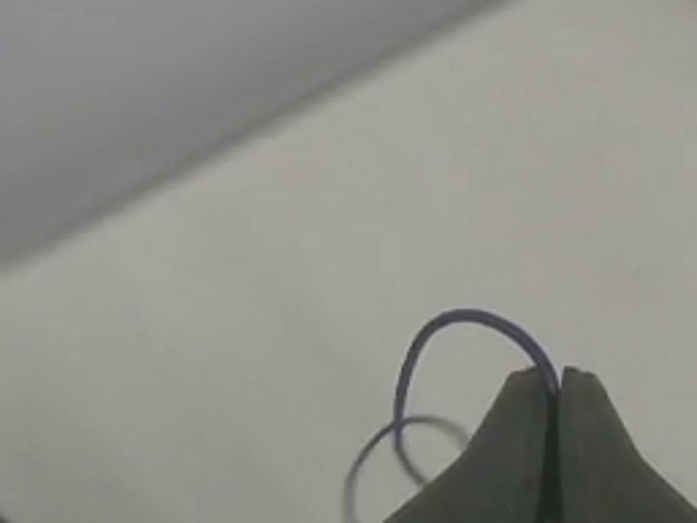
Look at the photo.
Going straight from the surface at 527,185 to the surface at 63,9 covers 33.8 cm.
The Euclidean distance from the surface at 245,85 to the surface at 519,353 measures 33.3 cm.
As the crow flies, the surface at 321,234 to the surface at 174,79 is 17.0 cm.
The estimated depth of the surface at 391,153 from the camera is 82.3 cm.
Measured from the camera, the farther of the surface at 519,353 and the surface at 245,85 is the surface at 245,85.
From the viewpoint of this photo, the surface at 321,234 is 77.6 cm away.
